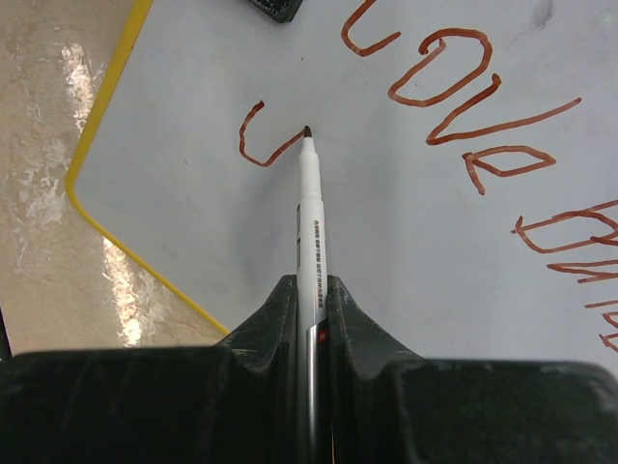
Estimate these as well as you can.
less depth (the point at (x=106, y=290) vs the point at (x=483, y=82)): The point at (x=483, y=82).
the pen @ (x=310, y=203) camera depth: 136 millimeters.
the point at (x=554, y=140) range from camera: 127 millimeters.
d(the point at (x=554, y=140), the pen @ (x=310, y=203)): 86 millimeters.
